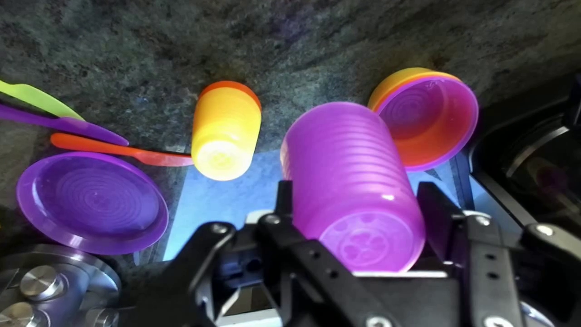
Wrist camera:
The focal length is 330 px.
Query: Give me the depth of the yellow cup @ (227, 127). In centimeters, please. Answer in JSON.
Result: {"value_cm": 31.5}
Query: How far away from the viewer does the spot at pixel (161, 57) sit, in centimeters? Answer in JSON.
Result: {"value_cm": 35.7}
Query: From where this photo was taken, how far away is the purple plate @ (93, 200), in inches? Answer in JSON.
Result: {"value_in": 18.2}
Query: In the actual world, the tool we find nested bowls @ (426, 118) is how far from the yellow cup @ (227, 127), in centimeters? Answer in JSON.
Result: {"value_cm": 25.0}
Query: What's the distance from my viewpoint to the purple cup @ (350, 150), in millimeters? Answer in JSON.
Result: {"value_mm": 164}
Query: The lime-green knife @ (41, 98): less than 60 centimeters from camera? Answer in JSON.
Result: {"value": true}
